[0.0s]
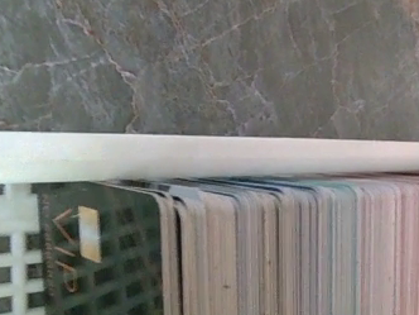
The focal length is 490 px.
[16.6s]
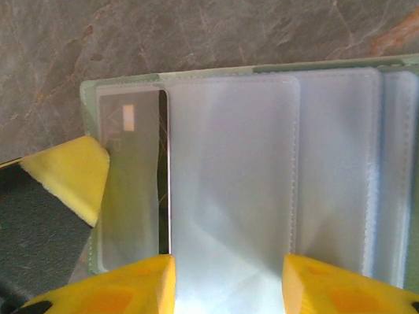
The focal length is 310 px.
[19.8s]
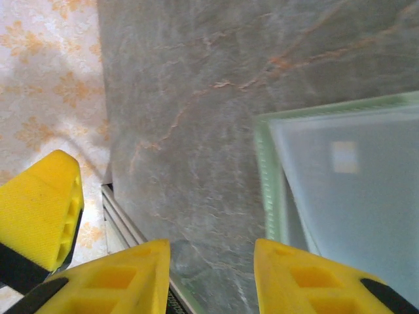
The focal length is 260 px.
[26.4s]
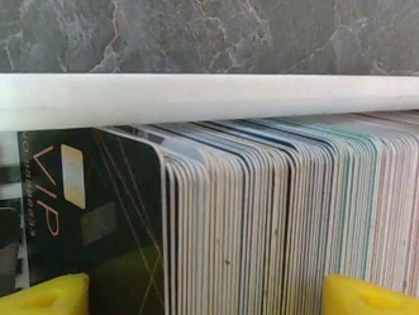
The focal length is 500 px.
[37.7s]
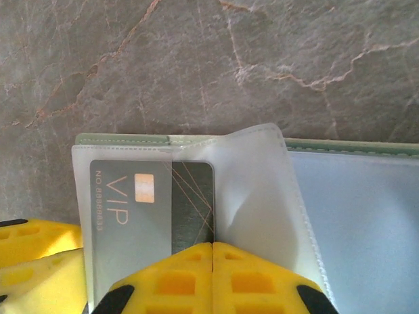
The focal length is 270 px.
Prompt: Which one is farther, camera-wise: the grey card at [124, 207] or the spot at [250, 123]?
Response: The grey card at [124, 207]

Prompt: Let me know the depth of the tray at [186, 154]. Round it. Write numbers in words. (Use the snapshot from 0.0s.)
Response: Ten centimetres

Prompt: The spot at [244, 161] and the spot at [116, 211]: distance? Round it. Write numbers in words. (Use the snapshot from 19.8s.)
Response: Thirty-four centimetres

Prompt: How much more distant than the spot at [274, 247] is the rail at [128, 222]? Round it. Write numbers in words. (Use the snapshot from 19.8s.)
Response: Twenty-eight centimetres

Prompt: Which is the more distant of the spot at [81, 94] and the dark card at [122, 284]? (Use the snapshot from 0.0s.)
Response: The spot at [81, 94]

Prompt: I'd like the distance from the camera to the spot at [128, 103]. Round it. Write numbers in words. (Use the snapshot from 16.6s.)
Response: Thirteen centimetres

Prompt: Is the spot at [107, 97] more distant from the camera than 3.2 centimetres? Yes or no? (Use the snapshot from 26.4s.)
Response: Yes

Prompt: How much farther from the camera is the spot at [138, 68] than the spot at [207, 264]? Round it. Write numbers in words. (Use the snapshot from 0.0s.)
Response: Five centimetres

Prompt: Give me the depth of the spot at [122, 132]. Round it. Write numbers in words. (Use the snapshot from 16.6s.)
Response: Fourteen centimetres

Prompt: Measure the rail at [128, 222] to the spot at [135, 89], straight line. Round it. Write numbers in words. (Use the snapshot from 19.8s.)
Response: Twenty centimetres

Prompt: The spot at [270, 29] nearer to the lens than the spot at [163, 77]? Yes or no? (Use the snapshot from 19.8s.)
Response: Yes

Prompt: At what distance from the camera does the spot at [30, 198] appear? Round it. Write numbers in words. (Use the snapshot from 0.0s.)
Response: Thirteen centimetres

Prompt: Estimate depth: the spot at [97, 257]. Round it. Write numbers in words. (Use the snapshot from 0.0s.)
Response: Ten centimetres

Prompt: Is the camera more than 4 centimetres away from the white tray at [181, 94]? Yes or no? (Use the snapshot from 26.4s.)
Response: Yes

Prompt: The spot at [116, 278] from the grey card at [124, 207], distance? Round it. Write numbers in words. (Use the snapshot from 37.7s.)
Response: Three centimetres

